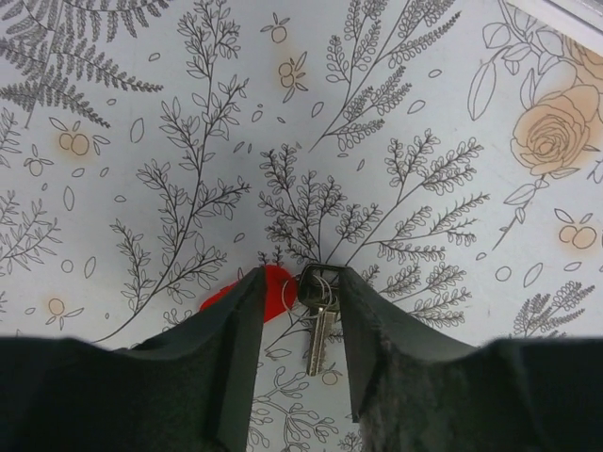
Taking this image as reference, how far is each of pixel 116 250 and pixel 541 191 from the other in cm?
17.7

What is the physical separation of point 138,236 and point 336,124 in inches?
3.85

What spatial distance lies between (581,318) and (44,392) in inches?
7.07

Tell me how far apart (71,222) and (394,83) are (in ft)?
0.49

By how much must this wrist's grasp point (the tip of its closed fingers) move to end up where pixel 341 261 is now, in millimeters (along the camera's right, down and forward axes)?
(16, -6, 4)

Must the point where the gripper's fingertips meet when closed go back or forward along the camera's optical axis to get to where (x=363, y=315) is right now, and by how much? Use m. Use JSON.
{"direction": "back", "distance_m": 0.054}

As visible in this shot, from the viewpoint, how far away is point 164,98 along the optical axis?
0.15m

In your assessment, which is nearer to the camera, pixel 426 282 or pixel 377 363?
pixel 377 363

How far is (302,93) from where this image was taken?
0.14 meters

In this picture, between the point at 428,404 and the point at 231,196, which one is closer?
the point at 428,404

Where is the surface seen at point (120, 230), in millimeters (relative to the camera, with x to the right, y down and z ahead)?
(-81, 0, 161)

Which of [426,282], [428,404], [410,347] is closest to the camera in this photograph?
[428,404]

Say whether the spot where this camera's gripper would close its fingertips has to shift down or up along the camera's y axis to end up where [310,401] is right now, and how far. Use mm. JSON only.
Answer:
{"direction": "down", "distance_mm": 61}

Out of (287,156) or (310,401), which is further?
(310,401)

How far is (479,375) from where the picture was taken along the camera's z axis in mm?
39

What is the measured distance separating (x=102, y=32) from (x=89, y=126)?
0.122ft

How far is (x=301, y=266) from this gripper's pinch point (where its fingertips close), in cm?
0.7

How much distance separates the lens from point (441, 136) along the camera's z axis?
0.14 meters

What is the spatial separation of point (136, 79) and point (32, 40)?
46 millimetres

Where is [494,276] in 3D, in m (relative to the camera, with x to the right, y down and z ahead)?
(0.076, 0.019, 0.148)

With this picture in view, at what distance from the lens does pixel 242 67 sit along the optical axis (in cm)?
14.1

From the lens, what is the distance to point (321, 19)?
0.13 meters

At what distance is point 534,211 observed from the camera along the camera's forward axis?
14.1 cm

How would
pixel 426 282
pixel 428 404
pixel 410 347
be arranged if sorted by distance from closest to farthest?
pixel 428 404
pixel 410 347
pixel 426 282

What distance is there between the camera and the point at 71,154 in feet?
0.51

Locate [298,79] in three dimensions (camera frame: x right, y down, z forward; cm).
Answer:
(-0.3, -5.7, 14.0)

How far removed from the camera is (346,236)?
151mm
